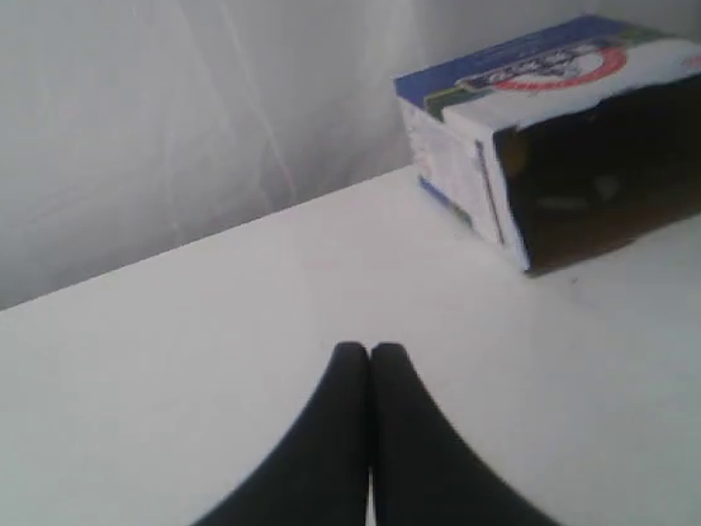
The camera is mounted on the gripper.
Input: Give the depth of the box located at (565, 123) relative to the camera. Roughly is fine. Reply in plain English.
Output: That's 47 centimeters.
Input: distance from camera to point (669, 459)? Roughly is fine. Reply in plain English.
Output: Maybe 36 centimeters.
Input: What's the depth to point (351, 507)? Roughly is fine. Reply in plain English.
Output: It's roughly 7 centimeters from the lens.
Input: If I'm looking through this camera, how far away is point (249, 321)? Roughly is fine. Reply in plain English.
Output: About 57 centimeters from the camera.
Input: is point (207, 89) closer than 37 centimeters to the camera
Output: No.
